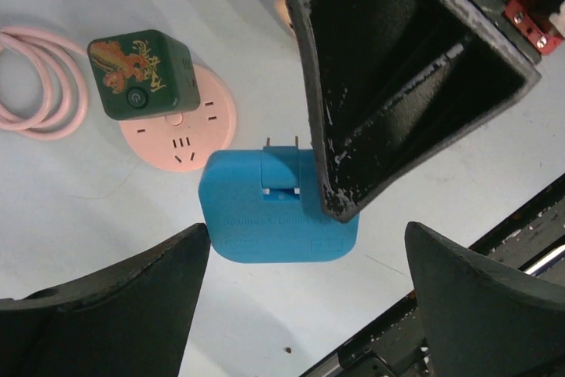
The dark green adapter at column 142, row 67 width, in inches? 2.8
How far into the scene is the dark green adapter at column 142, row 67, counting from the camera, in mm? 235
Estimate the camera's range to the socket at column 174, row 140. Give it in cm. 30.7
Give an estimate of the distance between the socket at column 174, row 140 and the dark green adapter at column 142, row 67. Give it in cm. 8.3
